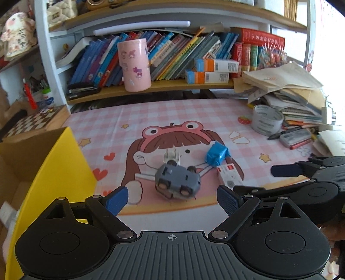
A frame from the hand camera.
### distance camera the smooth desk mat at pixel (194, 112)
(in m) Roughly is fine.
about 0.42 meters

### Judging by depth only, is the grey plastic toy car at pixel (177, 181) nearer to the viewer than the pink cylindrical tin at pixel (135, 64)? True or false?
true

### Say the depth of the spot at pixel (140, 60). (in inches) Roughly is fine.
about 16 inches

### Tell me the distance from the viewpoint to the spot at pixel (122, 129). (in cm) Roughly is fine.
about 38 centimeters

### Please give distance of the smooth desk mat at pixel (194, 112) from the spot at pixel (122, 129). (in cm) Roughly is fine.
about 19 centimeters

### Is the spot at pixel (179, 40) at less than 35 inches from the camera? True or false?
true

